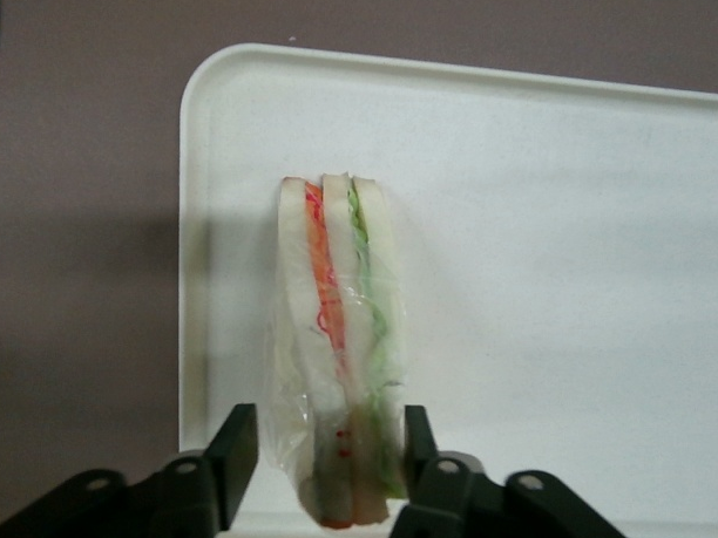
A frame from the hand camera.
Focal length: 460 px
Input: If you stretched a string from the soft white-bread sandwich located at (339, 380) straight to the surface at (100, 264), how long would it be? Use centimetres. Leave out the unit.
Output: 15.5
